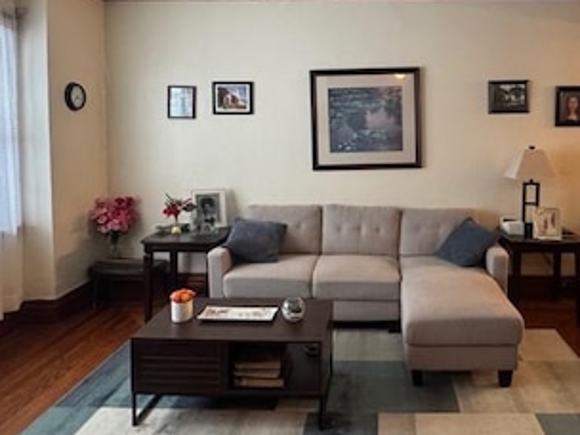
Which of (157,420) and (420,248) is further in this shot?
(420,248)

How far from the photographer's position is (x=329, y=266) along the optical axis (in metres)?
3.97

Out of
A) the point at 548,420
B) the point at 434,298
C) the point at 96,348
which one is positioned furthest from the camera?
the point at 96,348

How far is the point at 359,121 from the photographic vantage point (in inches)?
176

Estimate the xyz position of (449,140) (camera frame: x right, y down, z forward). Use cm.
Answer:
(143, -69, 436)

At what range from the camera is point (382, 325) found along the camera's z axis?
396cm

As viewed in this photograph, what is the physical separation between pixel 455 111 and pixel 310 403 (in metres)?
2.70

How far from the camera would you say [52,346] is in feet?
13.1

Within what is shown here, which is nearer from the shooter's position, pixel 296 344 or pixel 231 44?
pixel 296 344

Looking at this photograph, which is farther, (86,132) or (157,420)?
(86,132)

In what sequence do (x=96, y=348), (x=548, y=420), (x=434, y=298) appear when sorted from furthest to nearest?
(x=96, y=348), (x=434, y=298), (x=548, y=420)

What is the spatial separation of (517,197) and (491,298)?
1.64 metres

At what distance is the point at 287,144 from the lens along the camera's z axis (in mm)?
4634

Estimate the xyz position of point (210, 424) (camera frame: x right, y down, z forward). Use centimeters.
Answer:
(-36, 100, 284)

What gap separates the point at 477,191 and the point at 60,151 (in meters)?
3.45

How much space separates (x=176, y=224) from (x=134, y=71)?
143cm

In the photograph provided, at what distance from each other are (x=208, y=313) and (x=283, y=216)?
1.59 metres

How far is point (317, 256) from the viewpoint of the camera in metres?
4.31

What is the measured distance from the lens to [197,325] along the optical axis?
295cm

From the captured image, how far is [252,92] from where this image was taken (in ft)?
15.1

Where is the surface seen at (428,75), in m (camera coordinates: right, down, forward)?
(1.23, -1.26, 4.28)

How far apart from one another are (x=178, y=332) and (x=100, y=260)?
2.21m

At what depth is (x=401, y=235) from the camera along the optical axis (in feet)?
14.1
